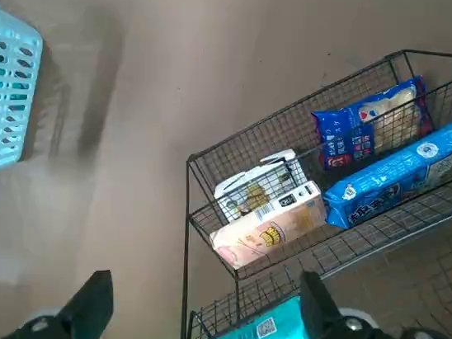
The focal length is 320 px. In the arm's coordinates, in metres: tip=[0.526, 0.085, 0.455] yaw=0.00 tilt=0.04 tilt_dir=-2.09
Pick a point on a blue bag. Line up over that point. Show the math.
Blue bag: at (451, 152)
Spot straight below the gripper: (227, 155)
Gap right in the image ≈ 0.273 m
Gap up in the image ≈ 0.029 m
Image right, in the arm's axes = (cos(yaw), sin(yaw)) = (cos(0.00), sin(0.00)) = (1.000, 0.000)
Image up, in the arm's axes = (-sin(yaw), cos(yaw)) = (0.000, 1.000)
Move = gap right × image right + gap up × image up = 0.273 × (1.000, 0.000) + 0.029 × (0.000, 1.000) = (0.273, 0.029) m
New position = tip + move = (0.526, 0.085) + (0.273, 0.029) = (0.799, 0.114) m
Distance to move = √(0.273² + 0.029²) = 0.275 m
Lined up before the move (within 0.02 m)? 0.275 ≥ 0.02, so no
